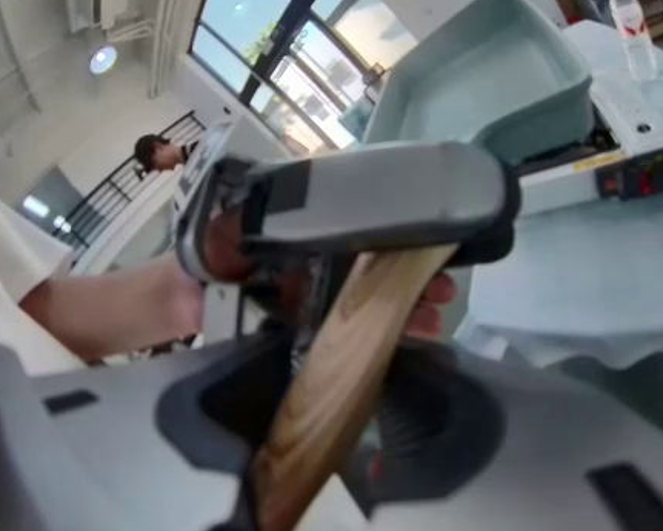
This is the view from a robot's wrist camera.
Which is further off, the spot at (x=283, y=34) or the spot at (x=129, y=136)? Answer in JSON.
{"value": "spot at (x=129, y=136)"}

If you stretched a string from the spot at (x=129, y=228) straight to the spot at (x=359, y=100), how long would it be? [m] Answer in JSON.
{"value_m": 5.08}

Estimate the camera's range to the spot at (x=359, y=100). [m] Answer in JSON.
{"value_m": 2.53}

